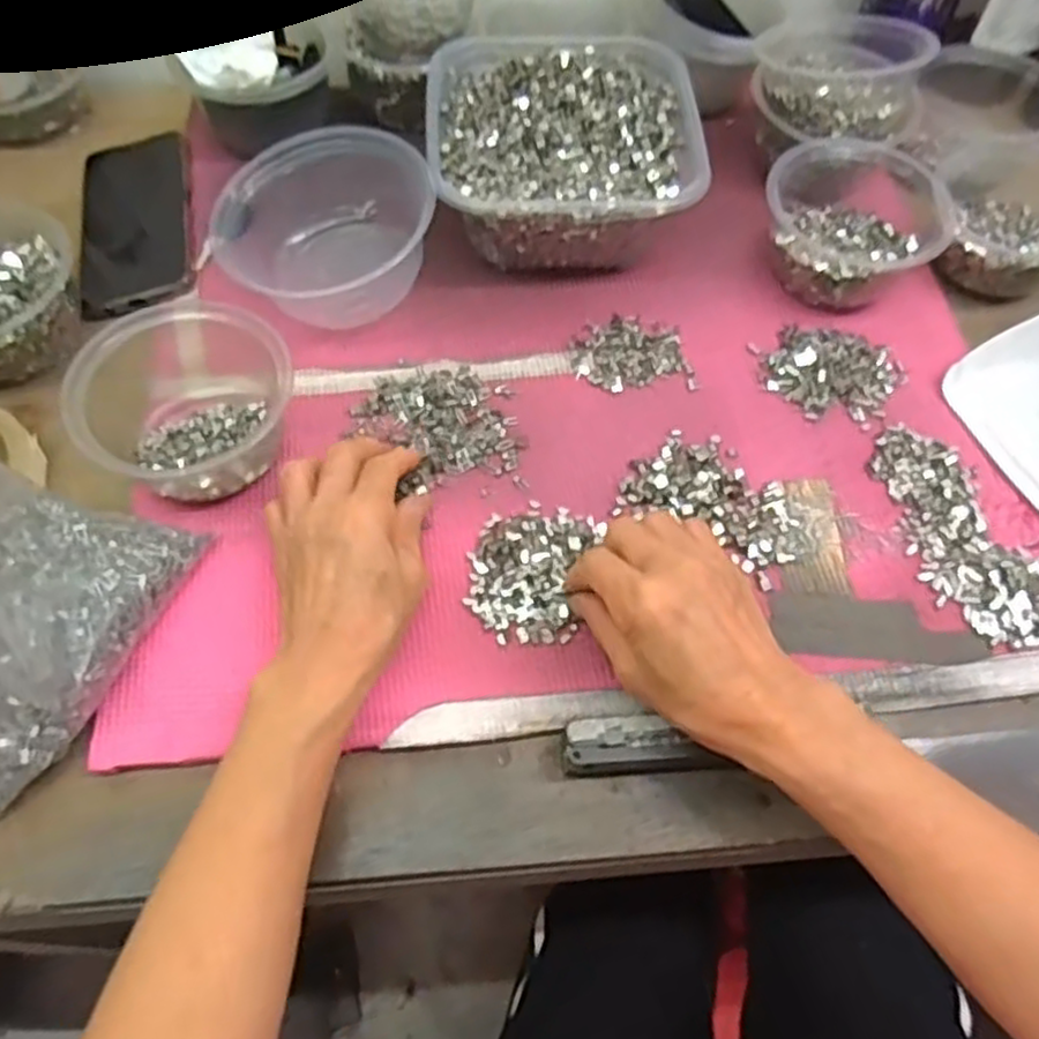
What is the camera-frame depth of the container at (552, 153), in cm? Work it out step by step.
Edge pixels: (426, 153), (708, 153)
Physical size across the view ≈ 19.3 cm
Size in pixels = 708 - 426 = 282 px
Focal length ≈ 820 px
Depth = focal length × physical size / size in pixels = 820 × 19.3 / 282 = 56.1 cm
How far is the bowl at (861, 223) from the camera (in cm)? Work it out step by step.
Edge pixels: (768, 225), (956, 223)
Physical size across the view ≈ 12.5 cm
Size in pixels = √((956 - 768)² + (225 - 223)²) = 188 px
Depth = focal length × physical size / size in pixels = 820 × 12.5 / 188 = 54.5 cm
